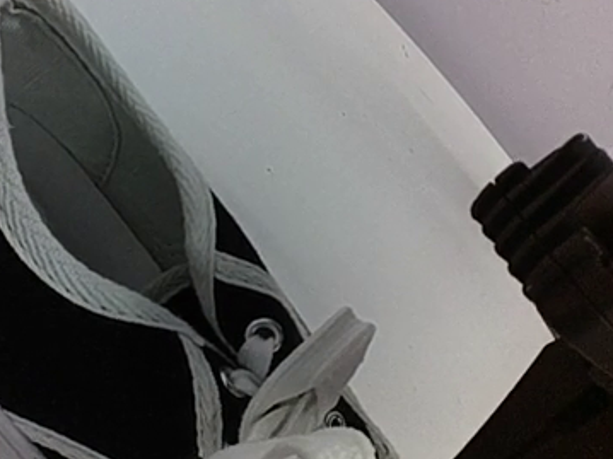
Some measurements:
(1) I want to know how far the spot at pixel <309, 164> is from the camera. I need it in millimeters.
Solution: 318mm
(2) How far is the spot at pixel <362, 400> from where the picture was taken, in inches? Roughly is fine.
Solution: 10in
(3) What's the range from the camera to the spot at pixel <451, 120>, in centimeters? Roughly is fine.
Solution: 54cm
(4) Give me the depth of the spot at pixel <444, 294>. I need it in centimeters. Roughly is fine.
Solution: 35cm
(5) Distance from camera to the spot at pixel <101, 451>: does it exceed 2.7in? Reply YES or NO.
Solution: YES
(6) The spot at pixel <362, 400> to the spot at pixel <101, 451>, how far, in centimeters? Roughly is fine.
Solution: 16cm
